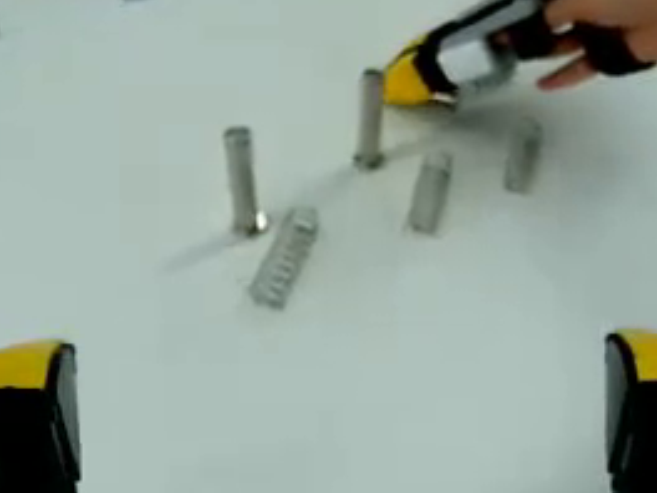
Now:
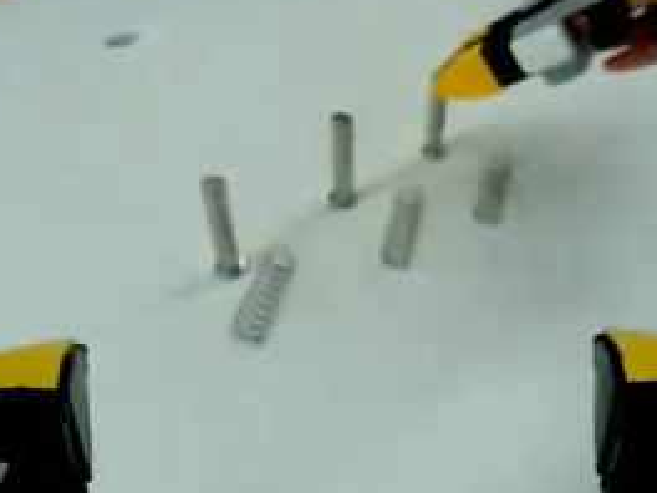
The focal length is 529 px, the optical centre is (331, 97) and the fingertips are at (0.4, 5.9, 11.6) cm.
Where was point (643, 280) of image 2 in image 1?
out of view
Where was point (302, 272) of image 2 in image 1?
[325, 235]
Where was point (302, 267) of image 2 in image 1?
[325, 230]
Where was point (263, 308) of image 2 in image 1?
[284, 271]
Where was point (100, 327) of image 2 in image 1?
[105, 296]
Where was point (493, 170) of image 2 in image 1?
[525, 140]
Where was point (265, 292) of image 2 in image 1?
[285, 254]
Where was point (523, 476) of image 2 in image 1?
[538, 458]
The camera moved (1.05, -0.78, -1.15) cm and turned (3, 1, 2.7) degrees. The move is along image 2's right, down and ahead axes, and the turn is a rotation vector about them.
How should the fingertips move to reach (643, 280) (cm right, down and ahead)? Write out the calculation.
In image 1: out of view, so can't triangulate
Depth: about 23.8 cm
Right of the camera: about 16.9 cm
Down from the camera: about 9.9 cm
Offset = (right, down, depth) - fingertips = (16.9, 9.9, 23.8) - (0.4, 5.9, 11.6) = (16.5, 4.0, 12.2) cm
Is that point where the fingertips would close? no
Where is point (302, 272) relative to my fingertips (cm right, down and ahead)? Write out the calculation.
In image 1: (325, 235)
Lens distortion: too large to triangulate
Depth: about 26.2 cm
Right of the camera: about -1.5 cm
Down from the camera: about 9.0 cm
Offset = (right, down, depth) - fingertips = (-1.5, 9.0, 26.2) - (0.4, 5.9, 11.6) = (-1.9, 3.1, 14.6) cm
Is that point where the fingertips would close? no
